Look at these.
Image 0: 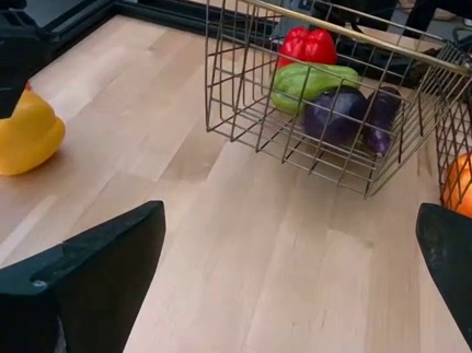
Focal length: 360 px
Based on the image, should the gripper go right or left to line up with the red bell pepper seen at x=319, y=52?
Right
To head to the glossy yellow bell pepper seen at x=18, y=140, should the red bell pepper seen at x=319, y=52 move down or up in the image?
Down
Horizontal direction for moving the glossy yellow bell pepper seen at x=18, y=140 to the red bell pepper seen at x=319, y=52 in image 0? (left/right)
Right
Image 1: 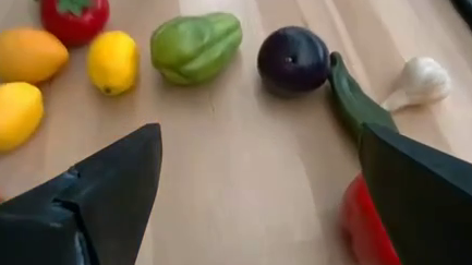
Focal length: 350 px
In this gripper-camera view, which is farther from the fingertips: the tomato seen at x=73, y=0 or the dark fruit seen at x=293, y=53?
The tomato
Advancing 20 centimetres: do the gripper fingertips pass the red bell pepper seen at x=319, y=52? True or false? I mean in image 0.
False
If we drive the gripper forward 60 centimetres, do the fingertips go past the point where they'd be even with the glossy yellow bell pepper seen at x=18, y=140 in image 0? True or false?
True
